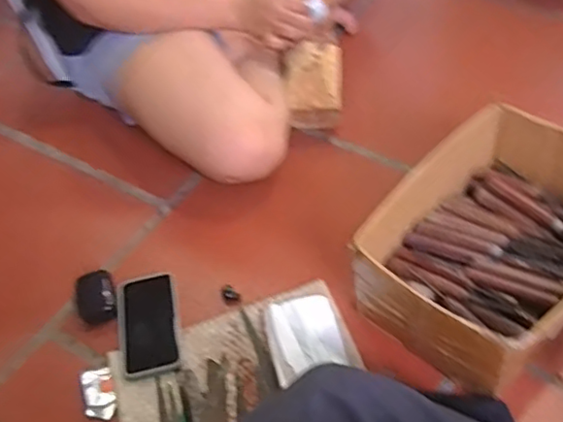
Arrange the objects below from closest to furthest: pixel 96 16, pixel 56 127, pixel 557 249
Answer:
pixel 557 249 < pixel 96 16 < pixel 56 127

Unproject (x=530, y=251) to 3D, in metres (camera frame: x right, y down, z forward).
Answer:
(0.326, 0.054, 0.754)

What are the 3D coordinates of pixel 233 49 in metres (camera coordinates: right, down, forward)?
(-0.074, -0.258, 1.047)

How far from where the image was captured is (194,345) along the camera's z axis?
792mm

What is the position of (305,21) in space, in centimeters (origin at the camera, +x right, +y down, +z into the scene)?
(4.0, -28.0, 95.4)

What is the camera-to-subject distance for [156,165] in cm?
105.0

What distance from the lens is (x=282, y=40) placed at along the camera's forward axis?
3.169ft

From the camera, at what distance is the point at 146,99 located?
947 millimetres

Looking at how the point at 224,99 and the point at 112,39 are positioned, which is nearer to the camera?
the point at 224,99

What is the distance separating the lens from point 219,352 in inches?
30.78

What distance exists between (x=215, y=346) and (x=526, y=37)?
34.33 inches

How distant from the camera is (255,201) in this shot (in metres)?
0.946

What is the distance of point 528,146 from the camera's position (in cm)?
80.9

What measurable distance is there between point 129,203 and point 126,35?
0.260 metres

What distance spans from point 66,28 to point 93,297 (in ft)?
1.534

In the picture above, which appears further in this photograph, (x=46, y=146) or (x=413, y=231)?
(x=46, y=146)

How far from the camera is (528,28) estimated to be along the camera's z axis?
1.199 meters

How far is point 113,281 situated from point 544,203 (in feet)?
1.987

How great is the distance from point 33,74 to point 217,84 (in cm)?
43.3

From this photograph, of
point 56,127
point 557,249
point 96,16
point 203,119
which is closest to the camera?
point 557,249

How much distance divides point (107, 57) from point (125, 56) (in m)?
0.035

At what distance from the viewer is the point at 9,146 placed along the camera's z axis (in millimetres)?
1085

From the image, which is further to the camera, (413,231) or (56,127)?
(56,127)
